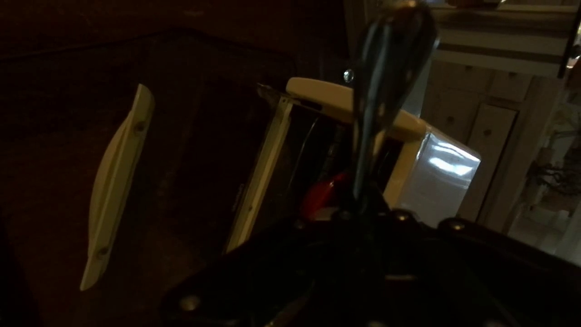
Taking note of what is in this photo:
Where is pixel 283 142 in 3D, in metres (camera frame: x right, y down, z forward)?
(-0.013, -0.028, 0.420)

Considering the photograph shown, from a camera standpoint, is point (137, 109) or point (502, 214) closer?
point (137, 109)

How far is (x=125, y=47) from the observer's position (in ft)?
0.951

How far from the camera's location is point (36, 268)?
0.303 metres

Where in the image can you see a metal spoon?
(379,86)

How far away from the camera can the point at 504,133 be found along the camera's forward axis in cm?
149.5

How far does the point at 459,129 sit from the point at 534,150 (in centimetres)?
31.7

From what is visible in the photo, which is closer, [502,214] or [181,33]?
[181,33]

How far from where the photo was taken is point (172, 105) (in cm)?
33.6

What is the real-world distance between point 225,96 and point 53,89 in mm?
159

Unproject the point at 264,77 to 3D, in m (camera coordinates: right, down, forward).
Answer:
(-0.035, -0.106, 0.404)

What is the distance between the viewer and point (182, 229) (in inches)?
15.61

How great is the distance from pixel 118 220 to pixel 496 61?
1.355 feet

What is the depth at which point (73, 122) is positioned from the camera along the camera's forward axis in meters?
0.283

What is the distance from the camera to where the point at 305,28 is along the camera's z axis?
424 millimetres

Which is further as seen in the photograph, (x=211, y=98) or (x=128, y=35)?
(x=211, y=98)

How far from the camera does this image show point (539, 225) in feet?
5.990

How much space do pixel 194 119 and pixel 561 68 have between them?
1.192 ft
